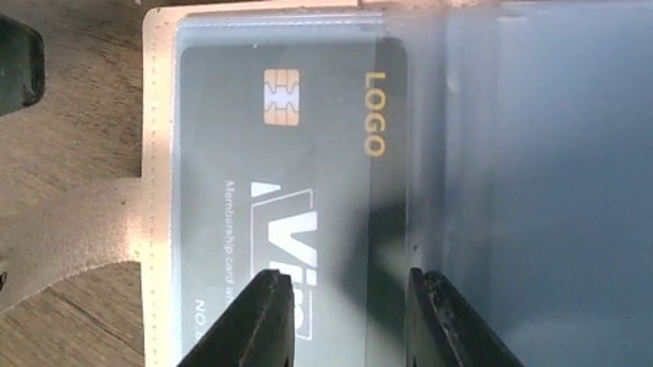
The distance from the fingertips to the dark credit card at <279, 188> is 2.8 cm.
